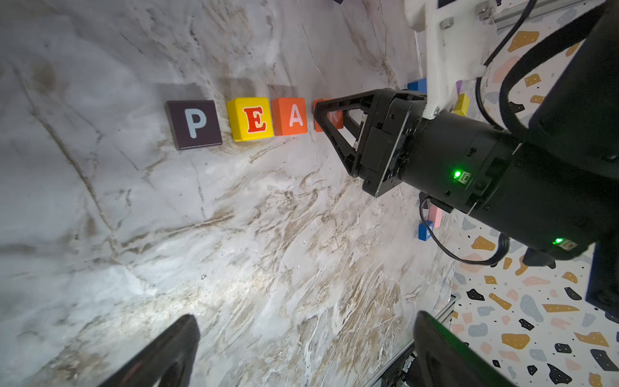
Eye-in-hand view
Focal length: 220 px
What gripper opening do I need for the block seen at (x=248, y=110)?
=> About 3.2cm across.
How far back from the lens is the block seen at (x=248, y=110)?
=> Looks like 16.5cm.
